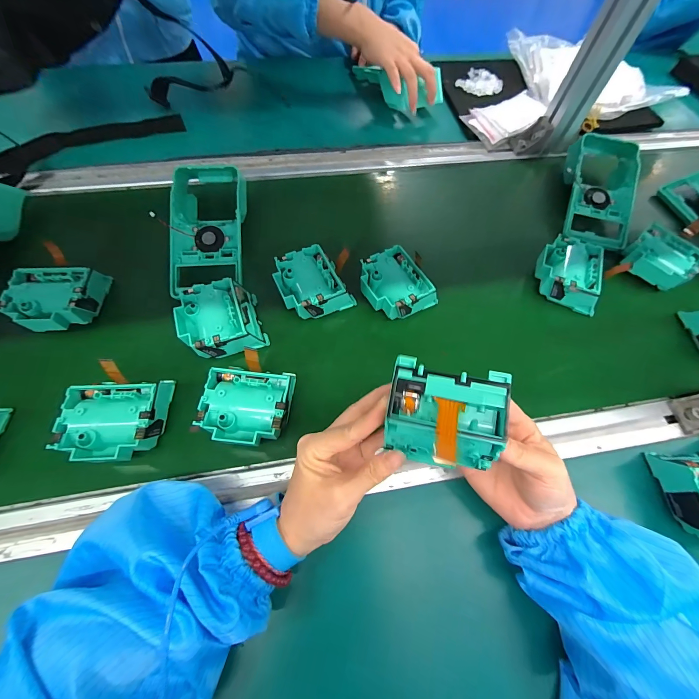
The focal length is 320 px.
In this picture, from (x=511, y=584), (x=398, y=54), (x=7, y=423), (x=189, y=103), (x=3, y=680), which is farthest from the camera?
(x=189, y=103)

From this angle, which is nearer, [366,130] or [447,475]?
[447,475]

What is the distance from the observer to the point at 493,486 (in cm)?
25.4

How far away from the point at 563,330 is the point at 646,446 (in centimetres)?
14.4

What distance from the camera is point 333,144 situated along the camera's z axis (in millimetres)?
511

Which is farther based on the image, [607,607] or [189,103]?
[189,103]

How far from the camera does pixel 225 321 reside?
32.7 centimetres

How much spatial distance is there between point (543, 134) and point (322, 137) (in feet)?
1.141

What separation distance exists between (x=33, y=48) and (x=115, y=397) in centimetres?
51.7

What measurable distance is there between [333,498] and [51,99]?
0.783 metres

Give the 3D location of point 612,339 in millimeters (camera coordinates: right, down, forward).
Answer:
(318, -13, 389)

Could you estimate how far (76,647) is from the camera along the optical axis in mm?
192

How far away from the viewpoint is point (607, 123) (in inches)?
22.29

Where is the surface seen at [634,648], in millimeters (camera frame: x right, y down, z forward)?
(180, 189, 204)

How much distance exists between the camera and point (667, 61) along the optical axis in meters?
0.719

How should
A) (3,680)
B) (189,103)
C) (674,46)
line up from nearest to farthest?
(3,680)
(189,103)
(674,46)

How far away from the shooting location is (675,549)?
9.15 inches

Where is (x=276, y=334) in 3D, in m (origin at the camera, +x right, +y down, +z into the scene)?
(-0.082, -0.017, 0.362)

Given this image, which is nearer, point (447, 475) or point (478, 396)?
point (478, 396)

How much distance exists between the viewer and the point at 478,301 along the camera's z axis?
0.400m

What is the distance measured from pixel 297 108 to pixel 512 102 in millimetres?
369

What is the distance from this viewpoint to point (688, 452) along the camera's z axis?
31.6 cm

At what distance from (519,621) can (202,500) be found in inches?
10.74
